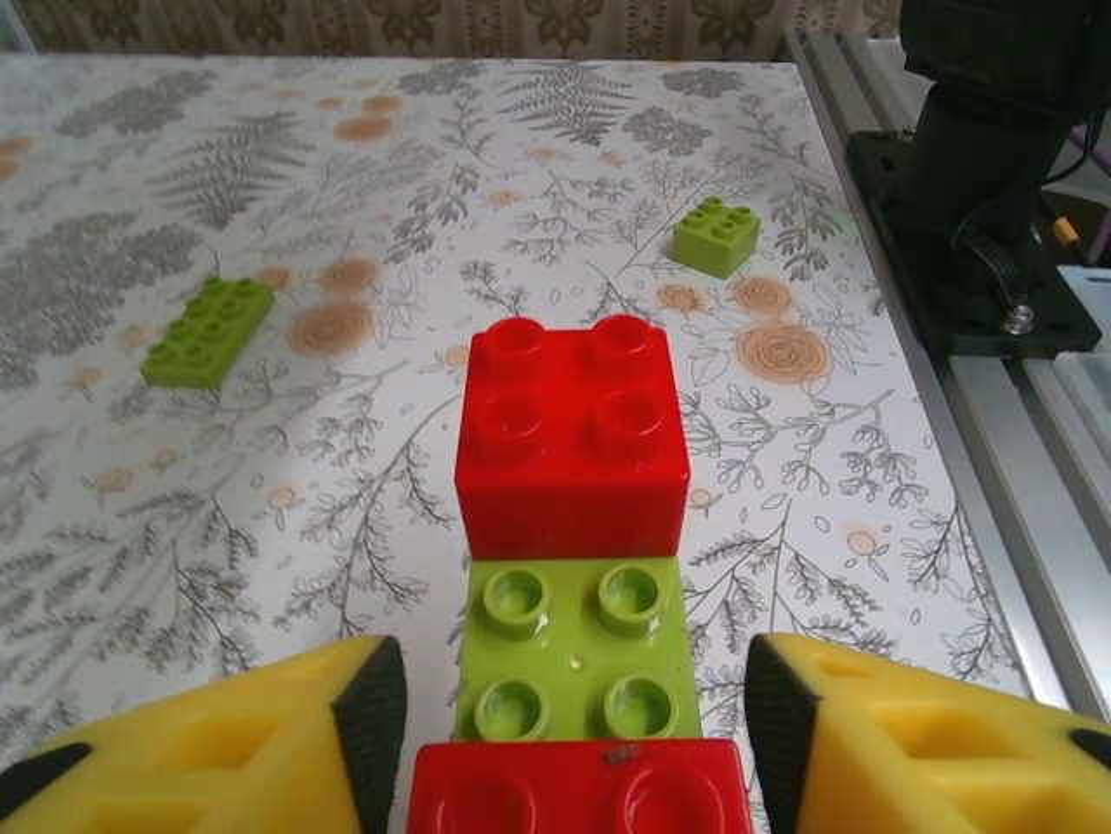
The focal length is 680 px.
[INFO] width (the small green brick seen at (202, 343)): 30mm
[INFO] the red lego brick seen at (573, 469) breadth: 30mm
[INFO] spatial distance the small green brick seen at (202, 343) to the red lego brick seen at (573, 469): 257mm
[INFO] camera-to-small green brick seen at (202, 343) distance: 289mm
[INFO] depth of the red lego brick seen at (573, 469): 89mm
